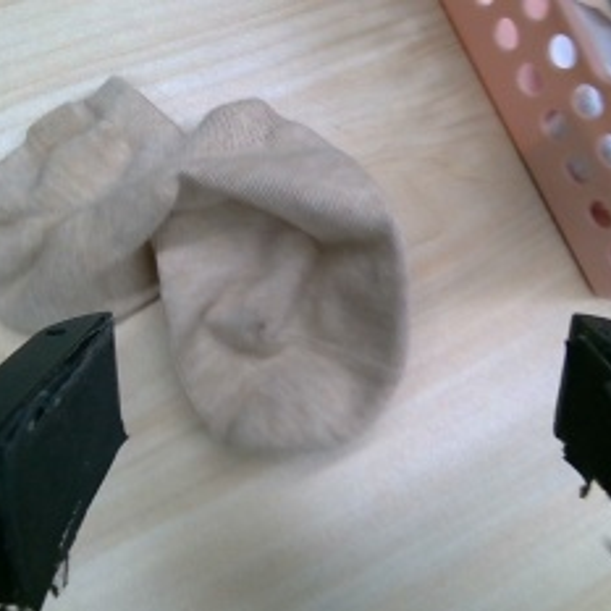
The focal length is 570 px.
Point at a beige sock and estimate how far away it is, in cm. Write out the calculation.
Pixel: (276, 242)
Opposite edges: (251, 103), (312, 444)
Span in the image = sqrt((312 - 251)^2 + (444 - 103)^2) = 346 px
Actual span: about 9.6 cm
Distance = focal length * actual span / span in the image = 570 * 9.6 / 346 = 15.8 cm
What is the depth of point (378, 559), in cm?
17.3
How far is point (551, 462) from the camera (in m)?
0.184
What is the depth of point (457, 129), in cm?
18.8
